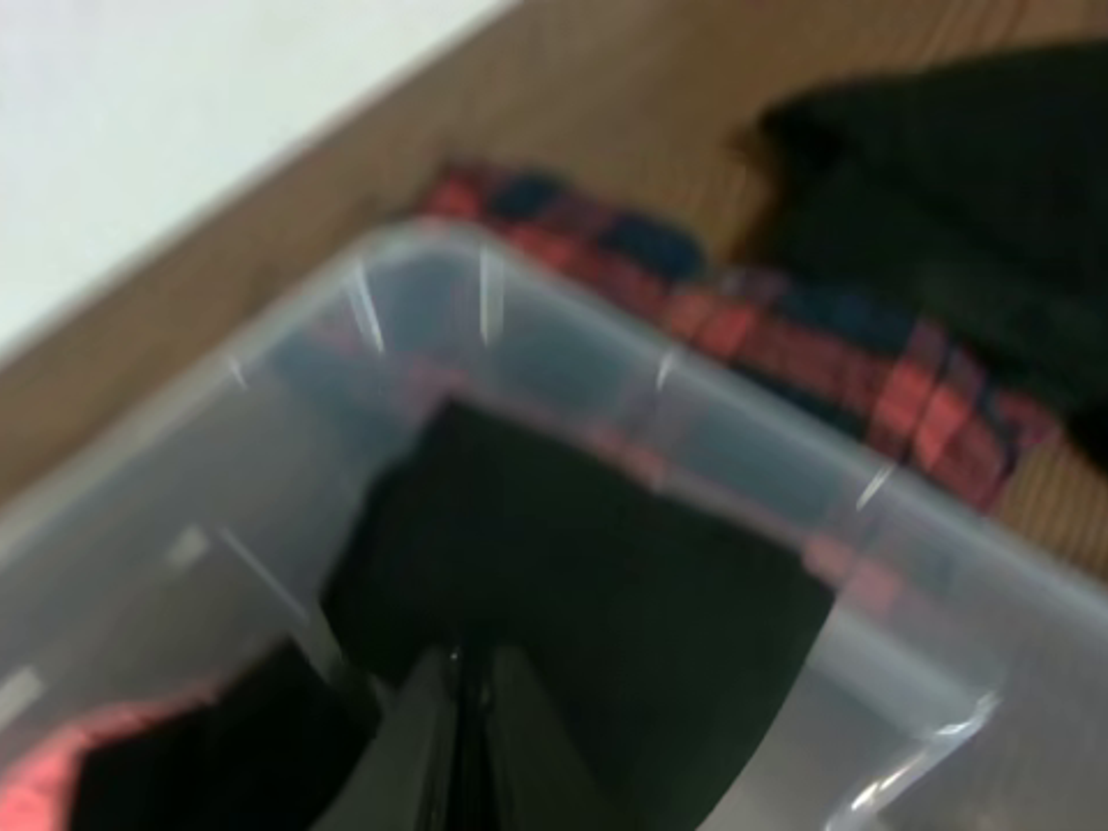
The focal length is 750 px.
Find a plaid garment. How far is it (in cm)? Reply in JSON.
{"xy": [852, 358], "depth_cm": 26.7}
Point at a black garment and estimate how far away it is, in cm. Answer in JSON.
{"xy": [520, 550], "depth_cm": 17.4}
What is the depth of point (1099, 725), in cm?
14.6
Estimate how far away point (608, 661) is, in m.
0.160
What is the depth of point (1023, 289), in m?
0.303
